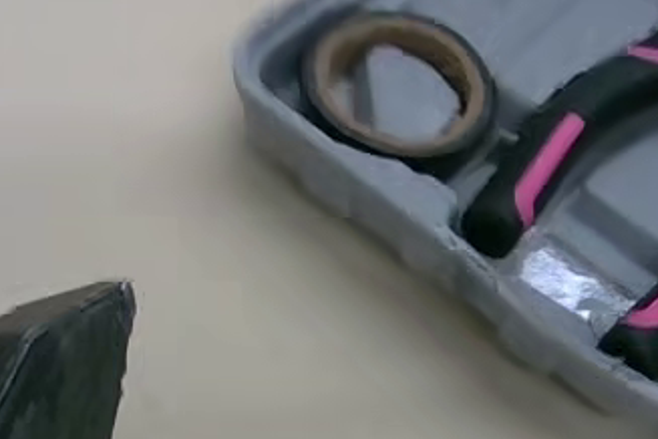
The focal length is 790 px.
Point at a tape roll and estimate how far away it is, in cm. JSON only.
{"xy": [425, 41], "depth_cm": 18.4}
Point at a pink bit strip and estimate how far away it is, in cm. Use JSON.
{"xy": [552, 154], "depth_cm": 17.1}
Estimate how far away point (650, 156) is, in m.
0.182
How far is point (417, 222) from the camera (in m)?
0.162
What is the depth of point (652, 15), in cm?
20.5
